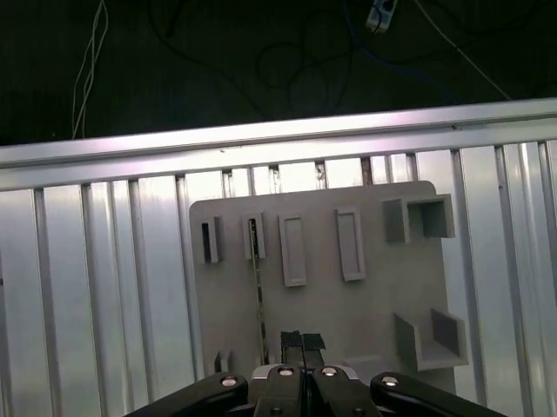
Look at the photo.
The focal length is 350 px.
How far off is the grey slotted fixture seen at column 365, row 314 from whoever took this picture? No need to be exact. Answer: 28 cm
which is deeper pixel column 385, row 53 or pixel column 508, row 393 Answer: pixel column 385, row 53
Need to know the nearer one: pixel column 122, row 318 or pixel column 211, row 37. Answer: pixel column 122, row 318
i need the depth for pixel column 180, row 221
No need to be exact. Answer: 29 cm
